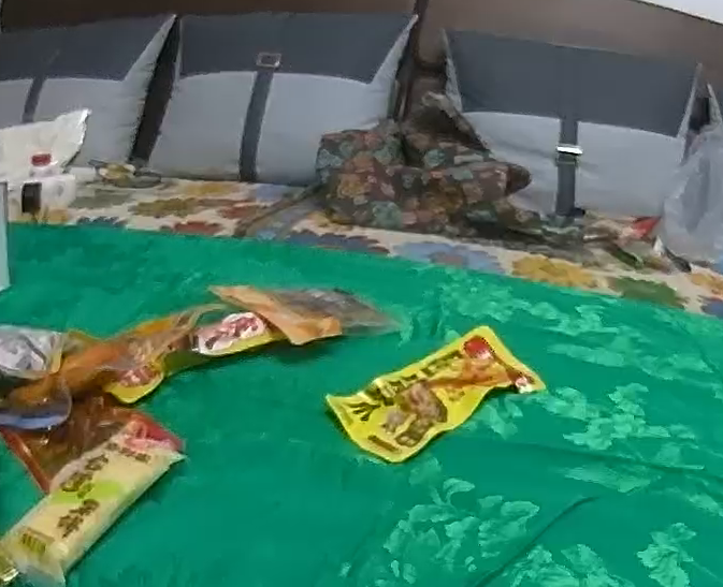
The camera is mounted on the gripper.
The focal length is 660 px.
<question>What depth would a depth sensor at the camera report for the spot at (x=178, y=416)?
A. 81.3 centimetres
B. 17.8 centimetres
C. 38.1 centimetres</question>
<answer>C</answer>
<question>the camera and the spot at (x=97, y=560) more than 40 centimetres apart?
A. Yes
B. No</question>
<answer>B</answer>
<question>Is the spot at (x=464, y=416) less than 20 centimetres out from the lens?
A. No
B. Yes</question>
<answer>A</answer>
<question>How much distance separates the camera from the spot at (x=103, y=324)?
A. 31.5 centimetres
B. 51.0 centimetres</question>
<answer>B</answer>
<question>Distance between the spot at (x=52, y=115) and the spot at (x=103, y=324) please
A. 128.2 centimetres
B. 38.7 centimetres
C. 233.3 centimetres
D. 70.5 centimetres</question>
<answer>A</answer>
<question>20 centimetres — is the spot at (x=406, y=488) closer than that to the camera?
A. Yes
B. No</question>
<answer>B</answer>
<question>Would you say the spot at (x=52, y=115) lies more than 77 centimetres from where the camera is?
A. Yes
B. No</question>
<answer>A</answer>
<question>The spot at (x=2, y=13) is how far from the camera?
A. 341.4 centimetres
B. 175.8 centimetres
C. 90.6 centimetres</question>
<answer>B</answer>
